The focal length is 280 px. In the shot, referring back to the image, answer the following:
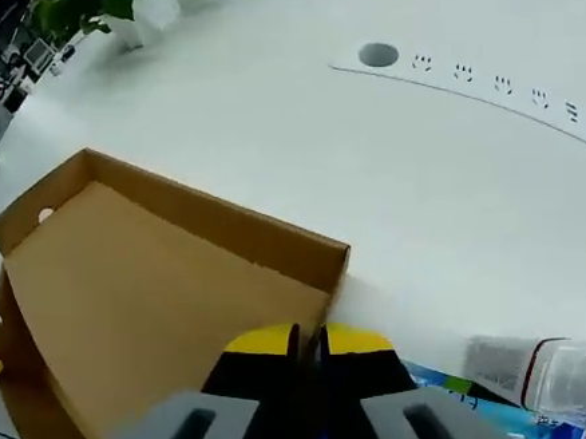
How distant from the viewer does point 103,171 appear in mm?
237

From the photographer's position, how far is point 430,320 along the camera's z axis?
0.494ft

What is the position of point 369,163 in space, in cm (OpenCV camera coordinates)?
(5.6, -4.0, 19.8)

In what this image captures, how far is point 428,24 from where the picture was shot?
0.777ft

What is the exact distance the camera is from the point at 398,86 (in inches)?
8.50

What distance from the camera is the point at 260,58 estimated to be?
0.280 meters

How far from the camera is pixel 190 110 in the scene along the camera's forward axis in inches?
10.94

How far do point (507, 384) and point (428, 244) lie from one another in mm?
116

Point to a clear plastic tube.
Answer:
(561, 372)

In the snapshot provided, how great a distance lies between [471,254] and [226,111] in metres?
0.247

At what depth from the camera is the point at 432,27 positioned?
0.767 feet

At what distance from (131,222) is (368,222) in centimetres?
19.3

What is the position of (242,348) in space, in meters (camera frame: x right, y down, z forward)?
(-0.018, 0.046, 0.092)

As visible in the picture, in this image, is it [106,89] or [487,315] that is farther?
[106,89]

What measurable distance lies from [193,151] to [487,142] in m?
0.259

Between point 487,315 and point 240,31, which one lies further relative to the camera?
point 240,31

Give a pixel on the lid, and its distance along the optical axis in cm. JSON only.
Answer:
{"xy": [146, 285], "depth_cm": 17.9}

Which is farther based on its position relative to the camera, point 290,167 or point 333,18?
point 333,18

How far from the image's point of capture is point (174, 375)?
0.142 meters

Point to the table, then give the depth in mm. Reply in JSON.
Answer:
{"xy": [480, 177], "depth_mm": 170}
